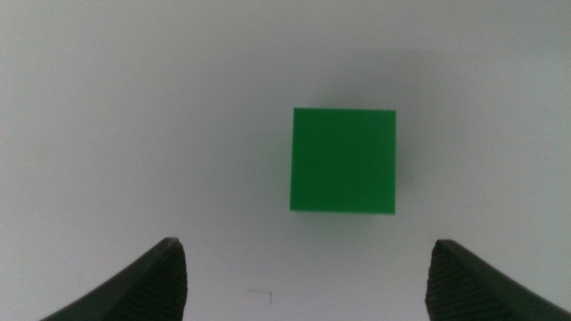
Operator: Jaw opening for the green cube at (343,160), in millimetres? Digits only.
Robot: 49
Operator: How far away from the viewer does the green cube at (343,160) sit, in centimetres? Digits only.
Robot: 18.7
